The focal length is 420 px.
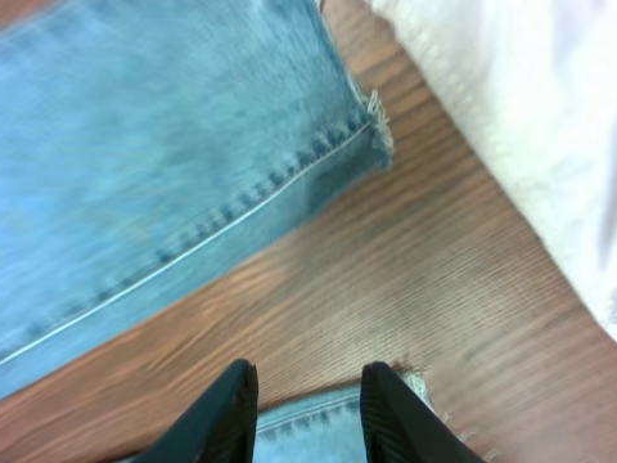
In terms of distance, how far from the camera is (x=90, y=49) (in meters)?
0.19

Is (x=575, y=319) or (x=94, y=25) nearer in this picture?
(x=94, y=25)

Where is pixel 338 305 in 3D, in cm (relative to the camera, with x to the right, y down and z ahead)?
(1.7, 4.1, 23.1)

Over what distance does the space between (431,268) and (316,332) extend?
0.07 meters

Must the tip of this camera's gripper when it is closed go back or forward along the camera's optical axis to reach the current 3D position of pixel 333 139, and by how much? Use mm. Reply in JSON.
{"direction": "forward", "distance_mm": 106}

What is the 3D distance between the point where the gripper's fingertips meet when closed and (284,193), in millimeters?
129

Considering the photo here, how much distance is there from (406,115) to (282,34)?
68 mm

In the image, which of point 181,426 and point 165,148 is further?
point 165,148

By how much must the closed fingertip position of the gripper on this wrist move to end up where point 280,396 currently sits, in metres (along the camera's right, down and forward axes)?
(-0.016, 0.066, 0.159)

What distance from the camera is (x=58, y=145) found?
0.21 m

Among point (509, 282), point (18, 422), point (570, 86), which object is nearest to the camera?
point (570, 86)

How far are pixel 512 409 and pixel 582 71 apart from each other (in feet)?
0.62

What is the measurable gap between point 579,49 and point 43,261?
0.945 ft

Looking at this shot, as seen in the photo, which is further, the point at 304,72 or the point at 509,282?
the point at 509,282

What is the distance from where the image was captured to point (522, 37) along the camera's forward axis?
17.9 centimetres

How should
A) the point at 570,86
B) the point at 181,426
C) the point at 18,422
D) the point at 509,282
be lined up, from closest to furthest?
the point at 181,426
the point at 570,86
the point at 509,282
the point at 18,422

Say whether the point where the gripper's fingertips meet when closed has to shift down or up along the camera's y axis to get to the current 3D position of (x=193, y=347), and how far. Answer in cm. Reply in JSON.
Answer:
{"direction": "down", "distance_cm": 3.4}

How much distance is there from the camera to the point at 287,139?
0.20 meters

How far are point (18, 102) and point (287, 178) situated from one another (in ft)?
0.45

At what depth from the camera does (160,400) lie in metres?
0.26

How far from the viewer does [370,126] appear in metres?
0.20

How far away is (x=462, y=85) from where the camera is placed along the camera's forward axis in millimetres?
187

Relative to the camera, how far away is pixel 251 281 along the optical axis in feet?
0.75

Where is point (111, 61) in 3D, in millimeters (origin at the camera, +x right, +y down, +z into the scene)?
(-93, -81, 195)

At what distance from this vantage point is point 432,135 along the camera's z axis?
7.80 inches

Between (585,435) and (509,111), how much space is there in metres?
0.20

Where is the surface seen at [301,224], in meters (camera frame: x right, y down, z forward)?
(-0.004, -0.004, 0.217)
